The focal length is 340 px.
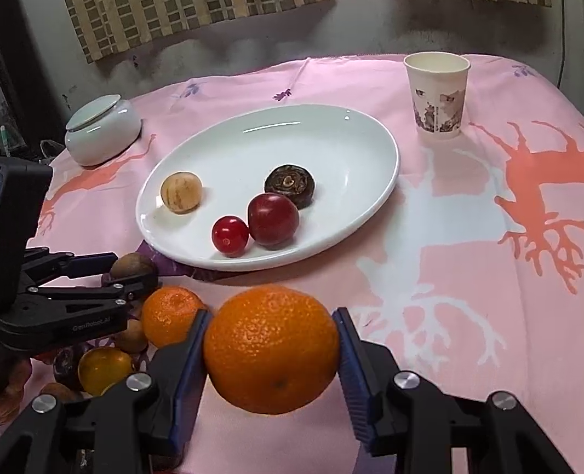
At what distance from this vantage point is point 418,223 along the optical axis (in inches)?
10.18

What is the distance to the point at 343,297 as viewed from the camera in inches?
9.03

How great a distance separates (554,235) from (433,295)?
0.386 ft

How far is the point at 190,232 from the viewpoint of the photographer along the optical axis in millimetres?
301

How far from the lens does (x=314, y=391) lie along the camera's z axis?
100mm

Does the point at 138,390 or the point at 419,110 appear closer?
the point at 138,390

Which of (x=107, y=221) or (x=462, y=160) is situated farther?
(x=107, y=221)

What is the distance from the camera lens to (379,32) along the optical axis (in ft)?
2.778

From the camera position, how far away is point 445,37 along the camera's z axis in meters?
0.800

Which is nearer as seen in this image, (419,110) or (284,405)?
(284,405)

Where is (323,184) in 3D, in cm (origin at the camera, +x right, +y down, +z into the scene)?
(3.0, -4.9, 31.3)

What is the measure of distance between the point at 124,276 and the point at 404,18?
985mm

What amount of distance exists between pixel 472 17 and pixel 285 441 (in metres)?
1.078

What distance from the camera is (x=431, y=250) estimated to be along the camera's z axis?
23.7 centimetres

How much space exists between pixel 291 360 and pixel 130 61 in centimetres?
134.6

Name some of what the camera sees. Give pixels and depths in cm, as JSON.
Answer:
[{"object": "orange", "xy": [272, 348], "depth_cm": 9.3}, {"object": "tablecloth", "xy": [525, 312], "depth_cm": 17.8}]

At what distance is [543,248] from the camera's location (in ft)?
0.664

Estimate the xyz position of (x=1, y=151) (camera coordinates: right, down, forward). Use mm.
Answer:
(-1482, -436, 1211)
